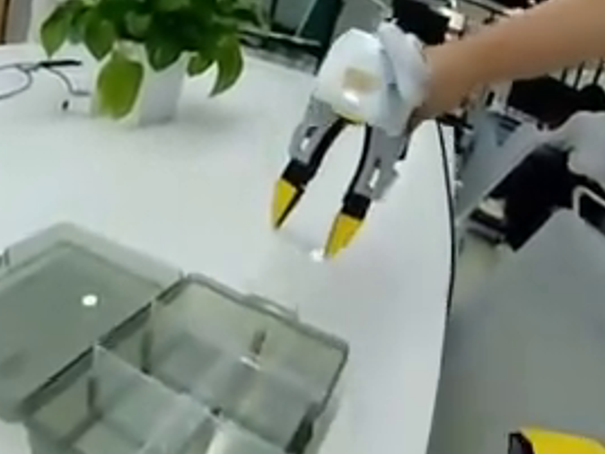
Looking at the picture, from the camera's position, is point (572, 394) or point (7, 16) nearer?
point (572, 394)

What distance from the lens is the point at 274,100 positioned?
117.0 centimetres

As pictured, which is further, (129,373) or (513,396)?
(513,396)

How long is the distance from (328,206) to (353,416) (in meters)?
0.357

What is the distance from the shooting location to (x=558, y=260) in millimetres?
375

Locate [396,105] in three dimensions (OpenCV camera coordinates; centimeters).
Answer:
(6.8, -8.6, 32.9)

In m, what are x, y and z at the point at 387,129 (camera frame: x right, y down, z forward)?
(0.064, -0.072, 0.349)

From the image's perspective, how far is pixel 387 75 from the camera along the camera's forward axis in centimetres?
31.7

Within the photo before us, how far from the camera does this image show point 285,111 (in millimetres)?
1083

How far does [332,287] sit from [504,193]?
2.714 m

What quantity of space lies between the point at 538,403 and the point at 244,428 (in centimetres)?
19.3

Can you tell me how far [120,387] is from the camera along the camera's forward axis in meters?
0.221

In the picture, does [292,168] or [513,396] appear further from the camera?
[292,168]

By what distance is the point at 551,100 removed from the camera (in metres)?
3.100

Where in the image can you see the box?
[179, 414]

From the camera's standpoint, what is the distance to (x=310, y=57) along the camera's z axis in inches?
82.58

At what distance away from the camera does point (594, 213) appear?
7.362 feet

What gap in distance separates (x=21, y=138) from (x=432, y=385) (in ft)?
1.823
